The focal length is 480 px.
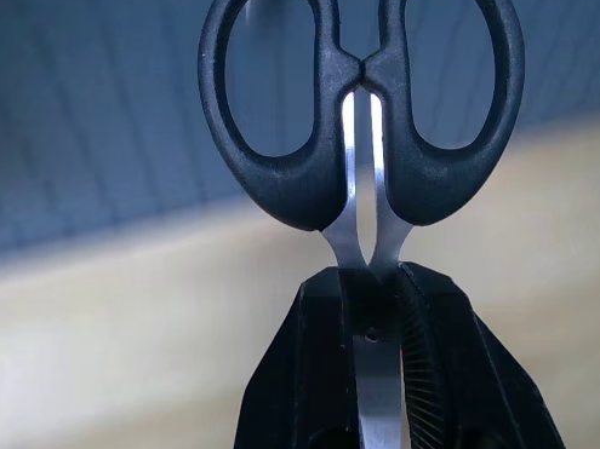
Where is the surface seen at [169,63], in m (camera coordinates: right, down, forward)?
(-0.061, -0.075, 0.228)

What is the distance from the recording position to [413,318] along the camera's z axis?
0.08 m

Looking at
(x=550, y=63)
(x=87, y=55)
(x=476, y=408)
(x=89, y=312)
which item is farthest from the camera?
(x=550, y=63)

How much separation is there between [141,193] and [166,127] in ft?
0.15

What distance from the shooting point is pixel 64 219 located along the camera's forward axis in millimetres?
275

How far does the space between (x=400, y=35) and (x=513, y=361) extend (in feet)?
0.19

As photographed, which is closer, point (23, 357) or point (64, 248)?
point (23, 357)

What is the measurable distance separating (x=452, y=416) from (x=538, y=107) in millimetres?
331

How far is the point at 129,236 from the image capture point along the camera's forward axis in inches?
11.29

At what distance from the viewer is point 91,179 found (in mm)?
263

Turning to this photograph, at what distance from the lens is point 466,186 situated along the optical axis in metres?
0.09

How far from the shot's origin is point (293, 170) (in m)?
0.09

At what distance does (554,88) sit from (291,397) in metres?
0.34

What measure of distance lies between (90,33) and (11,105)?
0.167ft

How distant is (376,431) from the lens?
0.306ft

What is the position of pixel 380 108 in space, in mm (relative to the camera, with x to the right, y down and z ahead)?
(15, -21, 88)

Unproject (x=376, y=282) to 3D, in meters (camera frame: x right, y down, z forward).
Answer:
(0.015, 0.011, 0.093)

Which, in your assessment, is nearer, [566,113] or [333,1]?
[333,1]

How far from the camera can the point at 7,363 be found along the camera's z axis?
0.23 meters

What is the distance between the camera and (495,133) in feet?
0.29

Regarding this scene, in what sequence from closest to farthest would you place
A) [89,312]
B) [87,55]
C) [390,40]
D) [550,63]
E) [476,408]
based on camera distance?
[476,408] → [390,40] → [87,55] → [89,312] → [550,63]

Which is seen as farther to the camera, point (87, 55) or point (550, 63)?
point (550, 63)
